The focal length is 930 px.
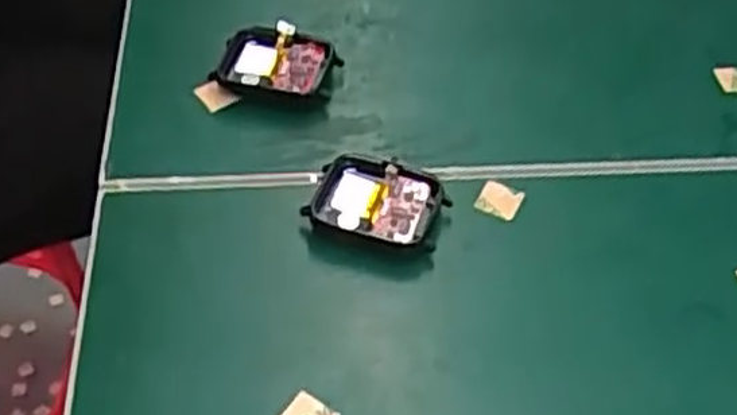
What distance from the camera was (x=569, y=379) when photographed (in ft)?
0.982

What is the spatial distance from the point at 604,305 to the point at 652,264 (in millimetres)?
28

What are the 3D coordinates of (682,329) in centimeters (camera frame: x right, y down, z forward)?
(10.7, 4.2, 31.2)

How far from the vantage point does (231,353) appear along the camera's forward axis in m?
0.305

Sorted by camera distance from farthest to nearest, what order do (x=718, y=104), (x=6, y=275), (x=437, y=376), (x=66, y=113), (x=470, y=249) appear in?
(x=6, y=275) → (x=66, y=113) → (x=718, y=104) → (x=470, y=249) → (x=437, y=376)

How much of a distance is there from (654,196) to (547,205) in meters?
0.043

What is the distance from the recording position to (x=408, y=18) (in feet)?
1.328

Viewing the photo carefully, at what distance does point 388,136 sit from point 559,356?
0.369 ft

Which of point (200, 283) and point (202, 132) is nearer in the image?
point (200, 283)

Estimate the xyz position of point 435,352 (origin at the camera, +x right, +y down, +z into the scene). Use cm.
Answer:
(2.2, 4.8, 30.6)

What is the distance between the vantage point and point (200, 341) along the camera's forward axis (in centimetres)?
30.7

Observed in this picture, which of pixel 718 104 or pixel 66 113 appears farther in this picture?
pixel 66 113

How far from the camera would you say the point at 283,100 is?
371 millimetres

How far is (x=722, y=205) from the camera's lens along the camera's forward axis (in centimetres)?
34.6

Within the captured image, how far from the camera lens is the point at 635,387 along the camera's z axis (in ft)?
0.977

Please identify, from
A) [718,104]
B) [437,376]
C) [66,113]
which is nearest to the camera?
[437,376]

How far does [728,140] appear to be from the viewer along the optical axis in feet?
1.208

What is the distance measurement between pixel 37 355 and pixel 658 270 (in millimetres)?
935

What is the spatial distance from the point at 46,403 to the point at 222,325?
841 mm

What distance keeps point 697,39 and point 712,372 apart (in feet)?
0.570

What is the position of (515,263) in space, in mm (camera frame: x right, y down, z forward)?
(53, 20, 332)

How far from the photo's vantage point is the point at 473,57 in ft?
1.280

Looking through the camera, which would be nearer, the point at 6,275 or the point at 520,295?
the point at 520,295
